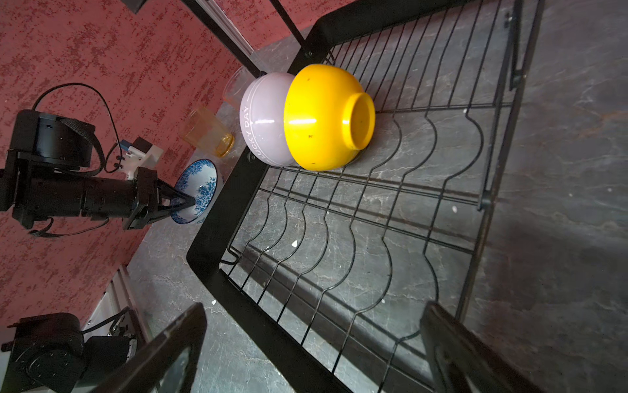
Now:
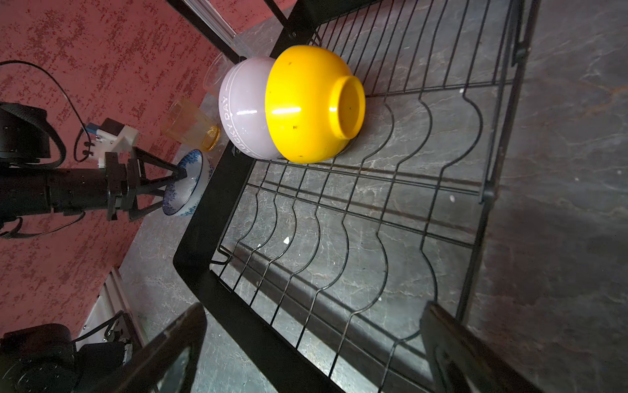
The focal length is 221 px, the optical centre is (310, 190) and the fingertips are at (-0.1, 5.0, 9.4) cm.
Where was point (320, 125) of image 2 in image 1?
[333, 135]
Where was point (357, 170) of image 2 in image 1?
[365, 179]
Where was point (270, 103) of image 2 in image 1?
[288, 114]
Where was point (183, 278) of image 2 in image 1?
[197, 274]
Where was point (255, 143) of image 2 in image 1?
[270, 150]
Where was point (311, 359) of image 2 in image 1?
[316, 357]
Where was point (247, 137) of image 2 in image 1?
[263, 144]
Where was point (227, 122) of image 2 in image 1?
[247, 129]
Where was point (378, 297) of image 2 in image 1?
[382, 299]
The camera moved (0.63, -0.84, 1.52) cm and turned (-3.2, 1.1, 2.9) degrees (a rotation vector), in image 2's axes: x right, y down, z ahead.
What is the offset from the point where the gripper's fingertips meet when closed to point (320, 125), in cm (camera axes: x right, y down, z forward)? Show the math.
In image 1: (333, 135)
Lens distortion: small
With the camera's turn undone = (333, 135) rotated by (3.2, -1.1, -2.9) degrees = (326, 121)
Disparity in x = 326 - 320 = 6 px, too small to triangulate
Depth: about 19.3 cm
Right of the camera: about 0.9 cm
Down from the camera: about -5.4 cm
Offset = (right, down, depth) - fingertips = (0.9, -5.4, 19.3) - (-0.1, 5.0, 9.4) = (1.0, -10.4, 9.9) cm
Is that point where the fingertips would close? no
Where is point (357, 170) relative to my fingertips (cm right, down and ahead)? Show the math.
In image 1: (365, 179)
Lens distortion: small
With the camera's turn undone = (365, 179) rotated by (3.2, -1.1, -2.9) degrees = (360, 164)
Disparity in y = 164 - 170 = -6 px, too small to triangulate
Depth: about 24.4 cm
Right of the camera = (x - centre x) * depth / focal length = (357 - 310) * 24.4 / 221 = 5.2 cm
Down from the camera = (y - centre y) * depth / focal length = (170 - 190) * 24.4 / 221 = -2.2 cm
Offset = (right, down, depth) - fingertips = (5.2, -2.2, 24.4) - (-0.1, 5.0, 9.4) = (5.3, -7.2, 15.0) cm
Is that point where the fingertips would close? no
